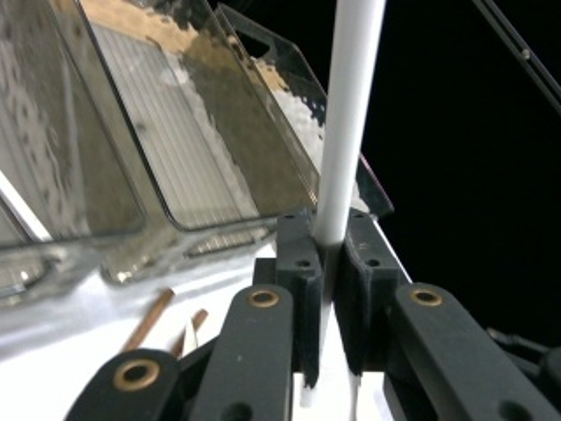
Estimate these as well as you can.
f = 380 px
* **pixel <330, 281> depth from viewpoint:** 9.6 cm
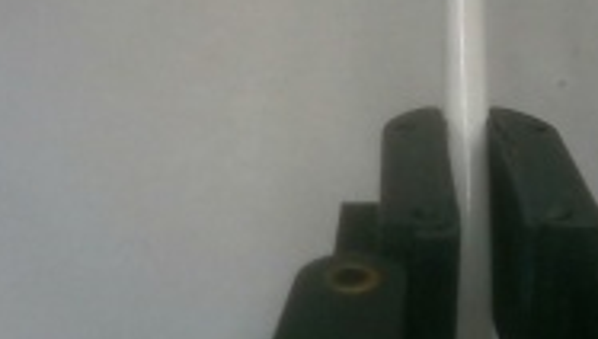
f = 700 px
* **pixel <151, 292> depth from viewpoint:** 14.0 cm
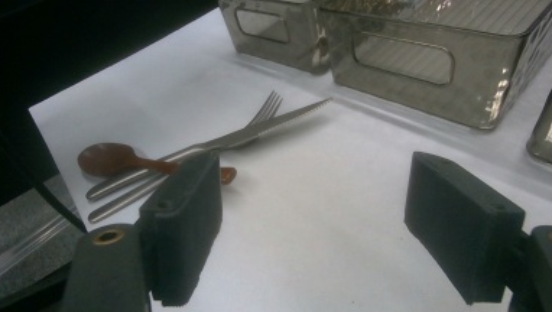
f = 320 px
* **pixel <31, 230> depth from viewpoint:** 125.3 cm
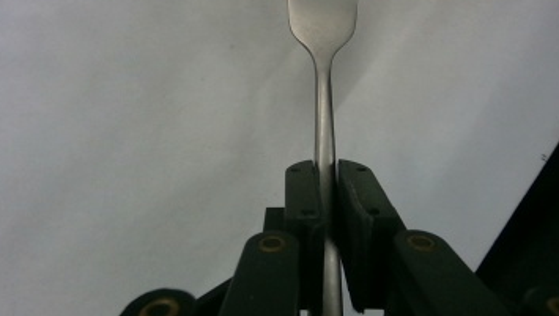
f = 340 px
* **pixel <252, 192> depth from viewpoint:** 14.2 cm
